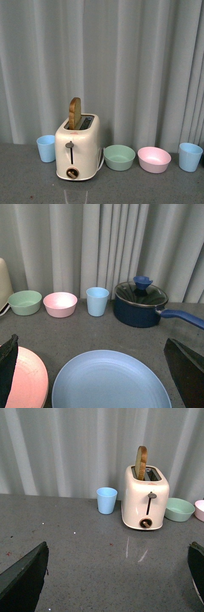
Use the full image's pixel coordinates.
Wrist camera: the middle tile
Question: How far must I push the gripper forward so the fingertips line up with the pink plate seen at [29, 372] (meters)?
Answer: Around 0.191m forward.

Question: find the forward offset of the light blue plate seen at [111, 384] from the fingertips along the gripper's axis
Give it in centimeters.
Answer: 16.8cm in the pointing direction.

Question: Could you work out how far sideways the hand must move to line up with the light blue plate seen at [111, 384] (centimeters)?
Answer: 6.9cm right or so.

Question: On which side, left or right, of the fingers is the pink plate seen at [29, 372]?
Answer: Hmm, left.

